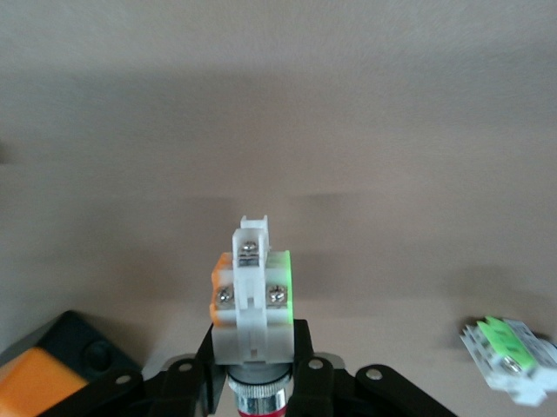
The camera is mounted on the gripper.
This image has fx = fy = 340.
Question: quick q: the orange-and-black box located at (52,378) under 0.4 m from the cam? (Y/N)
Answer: Y

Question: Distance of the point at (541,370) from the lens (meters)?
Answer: The camera's distance to the point at (541,370) comes out to 0.181 m.

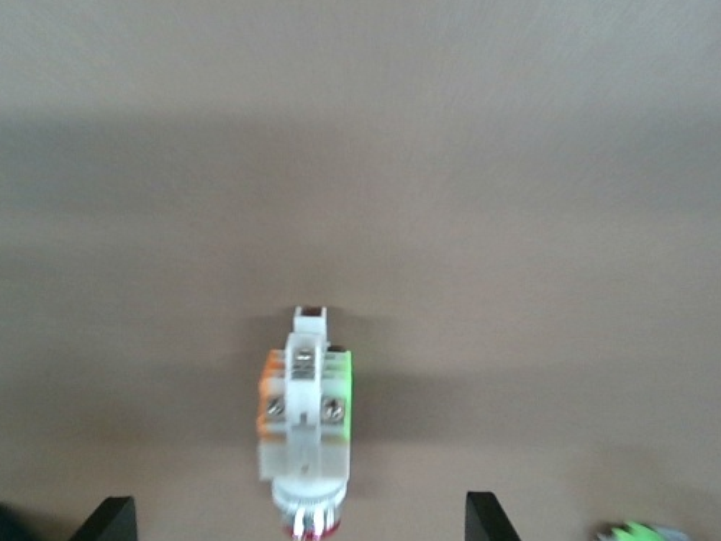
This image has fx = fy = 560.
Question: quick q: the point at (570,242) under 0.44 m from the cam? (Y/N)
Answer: Y

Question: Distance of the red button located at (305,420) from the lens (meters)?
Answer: The camera's distance to the red button located at (305,420) comes out to 0.176 m.

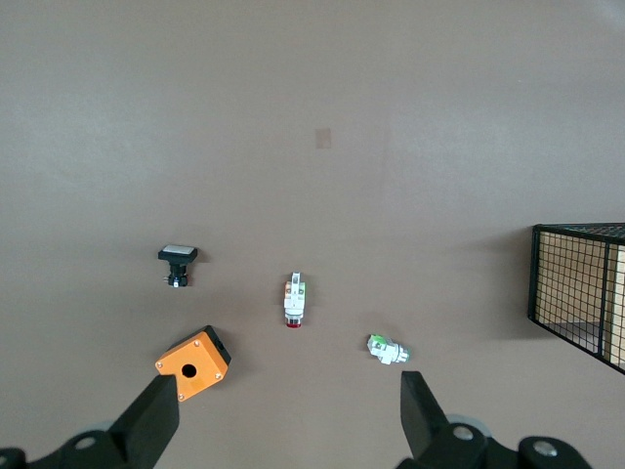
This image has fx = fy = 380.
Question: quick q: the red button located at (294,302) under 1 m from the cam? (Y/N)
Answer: Y

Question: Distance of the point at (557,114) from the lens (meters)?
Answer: The camera's distance to the point at (557,114) comes out to 0.573 m.

